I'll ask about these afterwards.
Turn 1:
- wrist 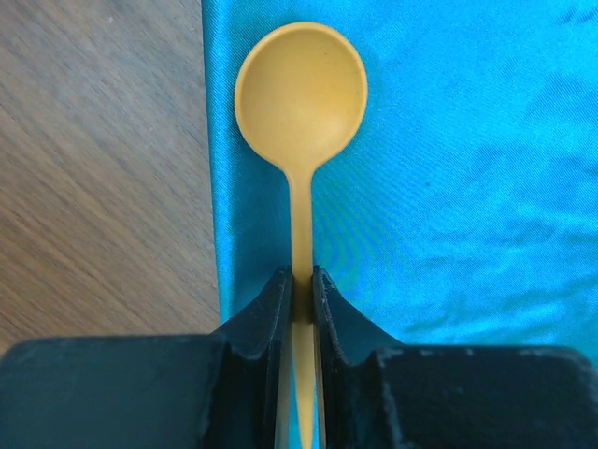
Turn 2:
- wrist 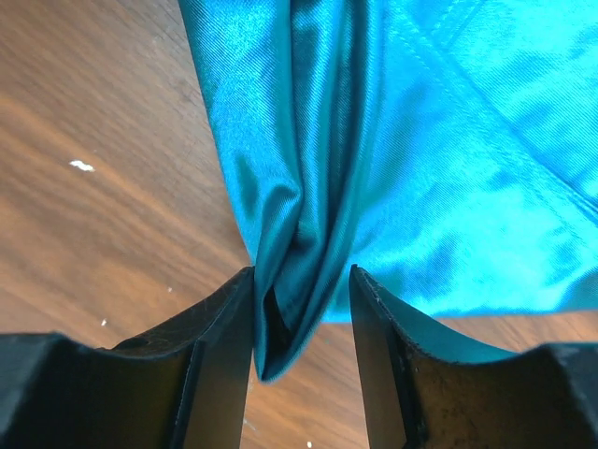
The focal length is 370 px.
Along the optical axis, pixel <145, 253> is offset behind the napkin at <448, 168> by 3.3 cm.
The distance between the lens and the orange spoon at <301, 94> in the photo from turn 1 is 11.9 cm.
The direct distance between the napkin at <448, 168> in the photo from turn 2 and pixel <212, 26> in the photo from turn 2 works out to 9.3 cm.
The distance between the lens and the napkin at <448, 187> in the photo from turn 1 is 14.8 cm.
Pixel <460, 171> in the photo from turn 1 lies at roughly 14.6 cm from the camera.
